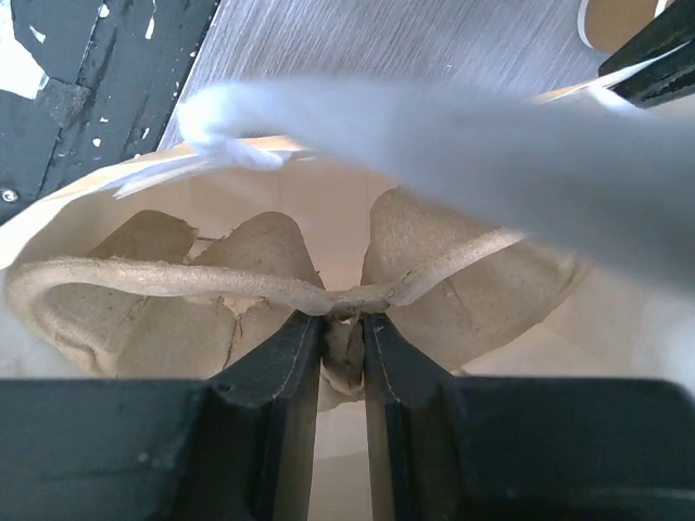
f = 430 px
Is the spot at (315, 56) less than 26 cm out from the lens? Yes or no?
No.
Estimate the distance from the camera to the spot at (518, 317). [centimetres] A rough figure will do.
18 cm.
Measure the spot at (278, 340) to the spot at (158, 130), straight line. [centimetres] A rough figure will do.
27 cm.
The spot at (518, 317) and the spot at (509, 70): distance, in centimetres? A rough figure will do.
27 cm.
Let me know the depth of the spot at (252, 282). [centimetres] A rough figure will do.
11 cm.
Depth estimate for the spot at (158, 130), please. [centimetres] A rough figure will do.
32 cm.
